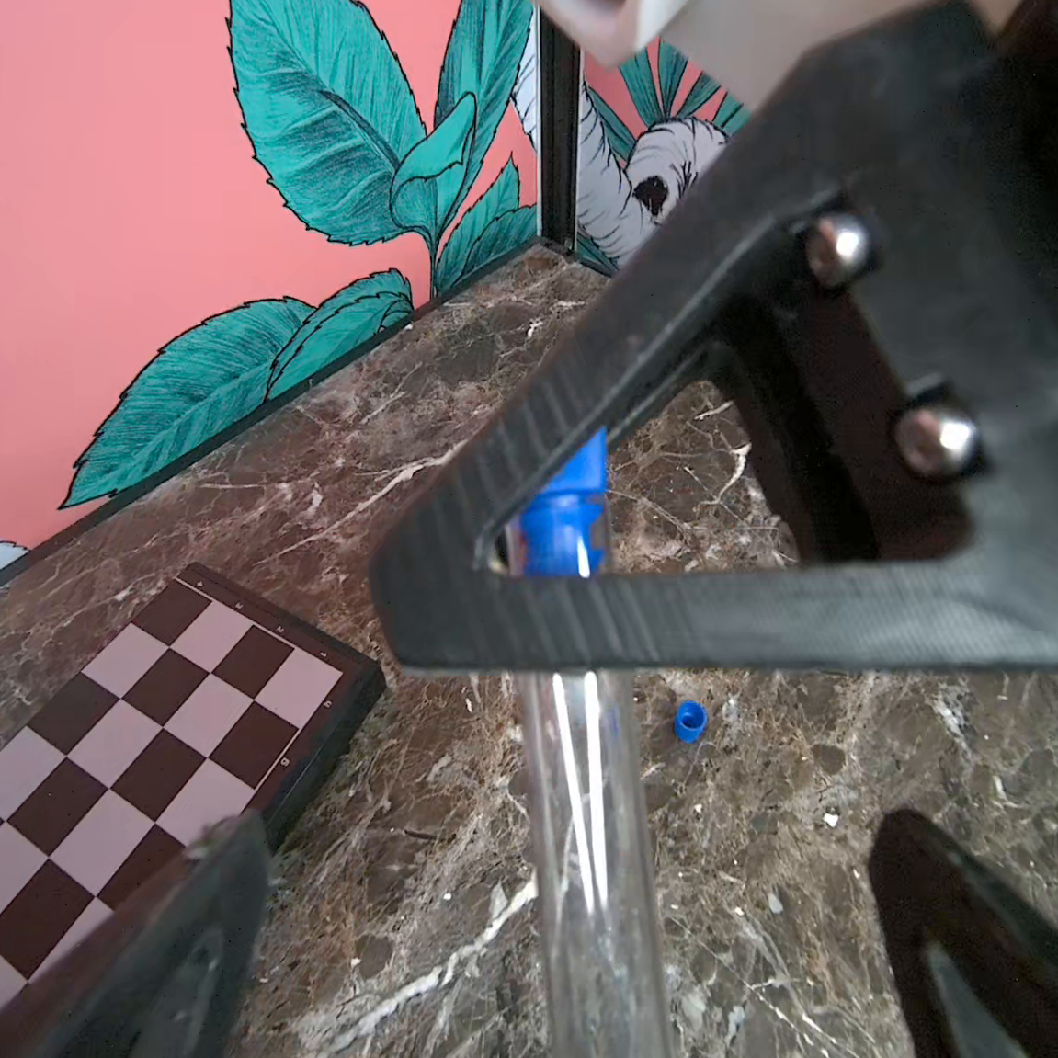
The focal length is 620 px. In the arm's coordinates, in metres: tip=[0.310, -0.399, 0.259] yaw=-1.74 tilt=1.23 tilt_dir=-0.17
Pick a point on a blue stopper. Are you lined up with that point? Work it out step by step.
Blue stopper: at (694, 719)
Where the gripper would land if it went straight down: (555, 1022)
Offset right in the picture ≈ 0.077 m
Offset up in the picture ≈ 0.123 m
Picture right, in the arm's axes = (cos(yaw), sin(yaw)) = (cos(-1.74), sin(-1.74)) = (-0.168, -0.986)
Picture up, in the arm's axes = (-sin(yaw), cos(yaw)) = (0.986, -0.168)
Move = offset right * picture right + offset up * picture up = 0.077 * (-0.168, -0.986) + 0.123 * (0.986, -0.168) = (0.108, -0.097) m
New position = tip + move = (0.310, -0.399) + (0.108, -0.097) = (0.418, -0.496) m
Length of the move = sqrt(0.108^2 + (-0.097)^2) = 0.145 m
Lined up (within 0.02 m)? 0.145 >= 0.02, so no
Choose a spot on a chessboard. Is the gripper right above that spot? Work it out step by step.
Chessboard: at (210, 715)
Where the gripper would land if it went straight down: (555, 1022)
Offset right in the picture ≈ -0.181 m
Offset up in the picture ≈ 0.115 m
Picture right, in the arm's axes = (cos(yaw), sin(yaw)) = (cos(-1.74), sin(-1.74)) = (-0.168, -0.986)
Picture up, in the arm's axes = (-sin(yaw), cos(yaw)) = (0.986, -0.168)
Move = offset right * picture right + offset up * picture up = -0.181 * (-0.168, -0.986) + 0.115 * (0.986, -0.168) = (0.144, 0.159) m
New position = tip + move = (0.310, -0.399) + (0.144, 0.159) = (0.454, -0.240) m
Length of the move = sqrt(0.144^2 + 0.159^2) = 0.215 m
Lined up (within 0.02 m)? 0.215 >= 0.02, so no
